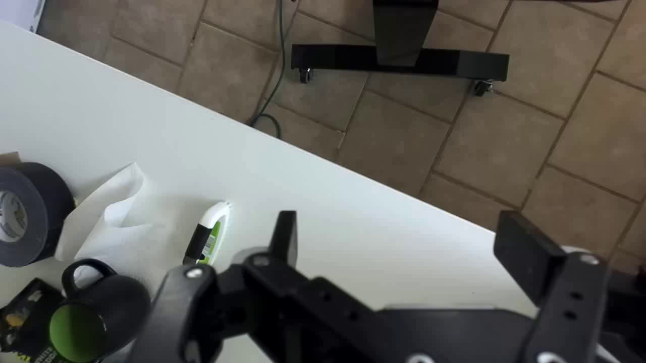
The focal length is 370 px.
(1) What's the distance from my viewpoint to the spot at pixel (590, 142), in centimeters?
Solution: around 118.1 centimeters
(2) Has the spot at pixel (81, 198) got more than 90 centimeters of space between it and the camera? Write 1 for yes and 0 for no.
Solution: 0
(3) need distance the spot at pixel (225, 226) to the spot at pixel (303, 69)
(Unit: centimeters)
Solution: around 81.2 centimeters
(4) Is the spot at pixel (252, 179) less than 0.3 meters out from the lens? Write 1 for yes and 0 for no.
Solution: 0
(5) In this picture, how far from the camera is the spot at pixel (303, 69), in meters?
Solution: around 1.222 meters
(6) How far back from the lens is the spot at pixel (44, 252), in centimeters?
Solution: around 56.0 centimeters
